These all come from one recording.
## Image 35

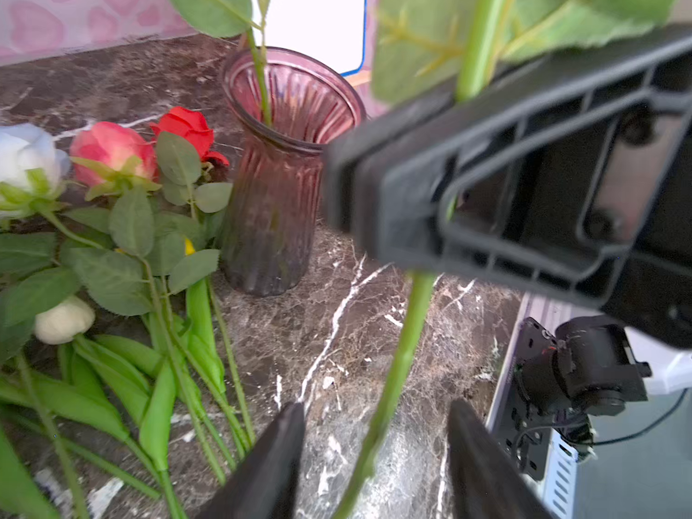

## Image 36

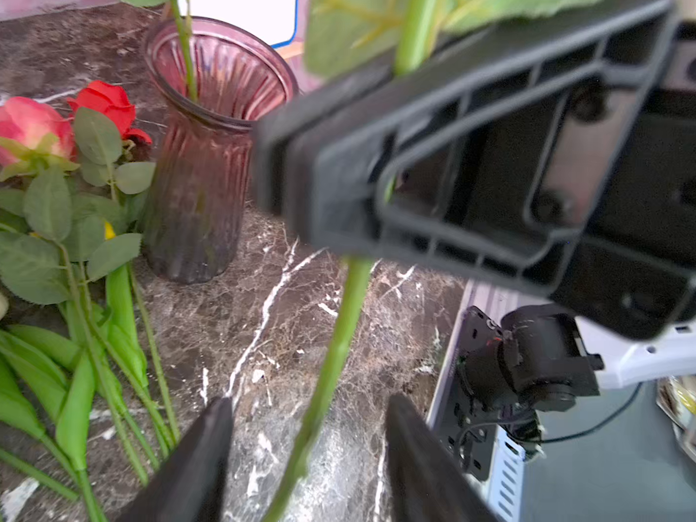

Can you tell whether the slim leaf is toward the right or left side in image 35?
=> left
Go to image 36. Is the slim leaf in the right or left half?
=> left
